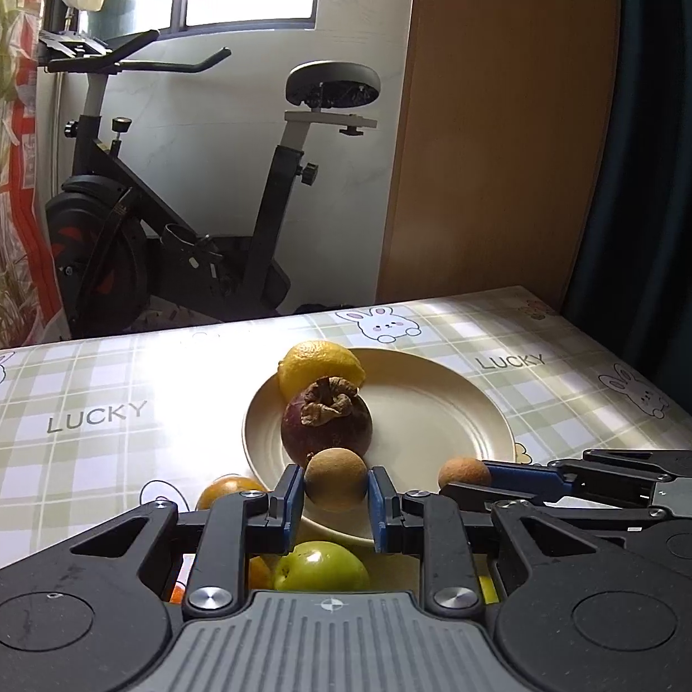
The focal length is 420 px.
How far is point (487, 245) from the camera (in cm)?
58.4
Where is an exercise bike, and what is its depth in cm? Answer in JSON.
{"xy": [110, 267], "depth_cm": 101.9}
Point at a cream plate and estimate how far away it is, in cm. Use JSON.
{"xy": [429, 416], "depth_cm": 33.0}
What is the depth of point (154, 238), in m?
1.007
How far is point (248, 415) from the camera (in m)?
0.286
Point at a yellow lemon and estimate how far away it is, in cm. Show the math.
Location: (311, 361)
Opposite edges: (277, 375), (357, 359)
Apparent span = √((357 − 277)² + (375 − 359)²) = 82 px
True span ≈ 5.9 cm
Distance = focal length × true span / apparent span = 420 × 5.9 / 82 = 30.2 cm
